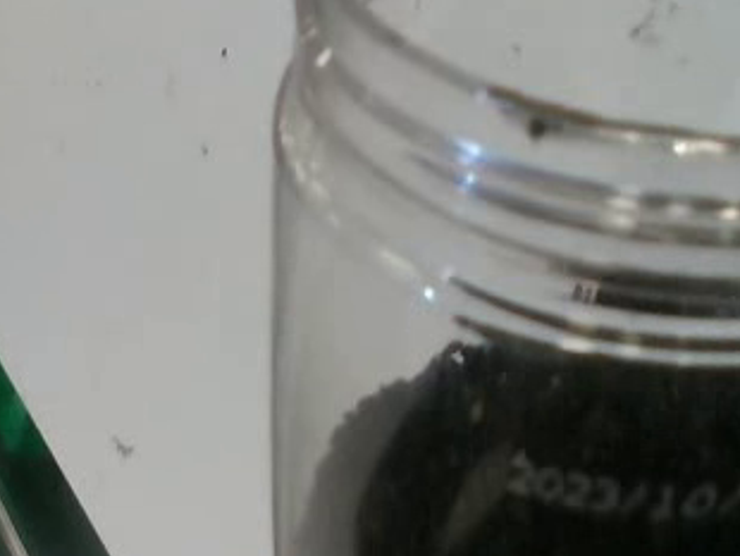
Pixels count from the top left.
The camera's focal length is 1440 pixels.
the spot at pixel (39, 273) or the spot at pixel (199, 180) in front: spot at pixel (199, 180)
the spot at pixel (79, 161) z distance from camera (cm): 62.1
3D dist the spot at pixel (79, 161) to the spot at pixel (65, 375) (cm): 9.3
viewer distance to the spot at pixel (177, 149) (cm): 56.0
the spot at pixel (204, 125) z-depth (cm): 54.9
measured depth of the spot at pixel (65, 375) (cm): 61.2
